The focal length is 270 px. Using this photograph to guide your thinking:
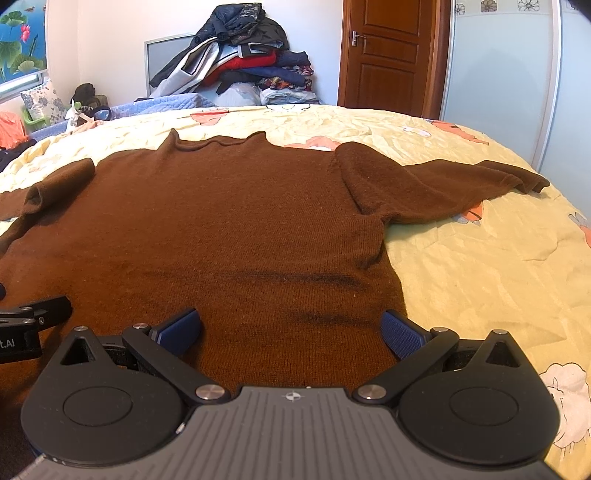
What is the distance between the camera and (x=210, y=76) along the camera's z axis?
5.222ft

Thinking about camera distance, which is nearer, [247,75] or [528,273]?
[528,273]

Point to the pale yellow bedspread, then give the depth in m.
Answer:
(480, 266), 0.176 m

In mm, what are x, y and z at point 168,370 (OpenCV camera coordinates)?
(-33, 32, 62)

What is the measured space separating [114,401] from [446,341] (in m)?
0.096

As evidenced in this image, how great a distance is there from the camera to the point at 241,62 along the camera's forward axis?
1570 mm

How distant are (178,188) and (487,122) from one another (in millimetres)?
1194

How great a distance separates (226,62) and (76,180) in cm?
178.4

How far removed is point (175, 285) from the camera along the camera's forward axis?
0.503 ft

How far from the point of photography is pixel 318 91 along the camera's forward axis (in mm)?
2167

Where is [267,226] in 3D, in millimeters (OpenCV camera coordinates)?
(-18, -15, 200)

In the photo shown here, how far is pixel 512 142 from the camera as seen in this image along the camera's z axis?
71.0 cm

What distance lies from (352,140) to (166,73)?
2.112m

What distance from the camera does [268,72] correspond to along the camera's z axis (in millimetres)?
1706

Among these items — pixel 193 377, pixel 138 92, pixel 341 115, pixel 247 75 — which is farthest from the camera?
pixel 138 92

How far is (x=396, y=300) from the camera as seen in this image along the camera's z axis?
0.142 meters

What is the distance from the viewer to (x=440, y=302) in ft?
0.495

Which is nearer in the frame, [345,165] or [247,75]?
[345,165]
